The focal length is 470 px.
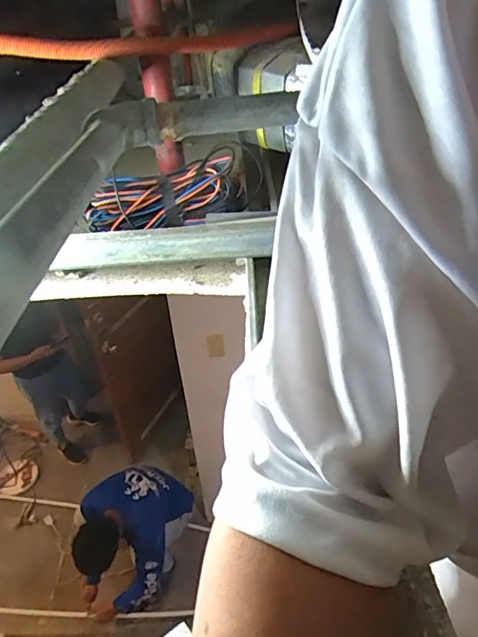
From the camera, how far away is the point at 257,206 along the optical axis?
0.757m

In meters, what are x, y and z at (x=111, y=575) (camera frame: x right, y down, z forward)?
(-0.615, 1.235, 2.280)

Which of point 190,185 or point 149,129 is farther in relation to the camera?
point 190,185

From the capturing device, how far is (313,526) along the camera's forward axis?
0.700ft

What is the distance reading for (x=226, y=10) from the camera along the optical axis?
3.347 ft

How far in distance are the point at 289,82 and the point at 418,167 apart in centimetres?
62.4

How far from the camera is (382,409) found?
203 millimetres

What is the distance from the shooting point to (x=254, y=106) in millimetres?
302

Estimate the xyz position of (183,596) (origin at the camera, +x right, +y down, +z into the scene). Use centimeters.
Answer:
(-26.9, 136.1, 231.7)

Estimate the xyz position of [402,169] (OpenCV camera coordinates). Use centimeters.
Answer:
(5.3, -4.8, 15.3)

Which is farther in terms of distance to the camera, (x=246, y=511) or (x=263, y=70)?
(x=263, y=70)

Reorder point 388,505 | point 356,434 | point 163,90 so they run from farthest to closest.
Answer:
point 163,90 > point 388,505 > point 356,434

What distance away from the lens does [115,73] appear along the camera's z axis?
0.568m

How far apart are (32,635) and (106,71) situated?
2514 millimetres

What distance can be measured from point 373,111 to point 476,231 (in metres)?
0.051

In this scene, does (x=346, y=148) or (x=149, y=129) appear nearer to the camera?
(x=346, y=148)

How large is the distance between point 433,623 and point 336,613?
0.116m

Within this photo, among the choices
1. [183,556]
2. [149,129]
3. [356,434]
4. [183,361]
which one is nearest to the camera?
[356,434]

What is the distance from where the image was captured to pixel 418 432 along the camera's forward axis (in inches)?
7.45

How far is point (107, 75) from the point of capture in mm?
535

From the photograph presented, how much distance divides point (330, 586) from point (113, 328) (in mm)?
2289

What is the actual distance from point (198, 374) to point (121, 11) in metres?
1.259

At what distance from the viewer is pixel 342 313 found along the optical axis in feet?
0.631
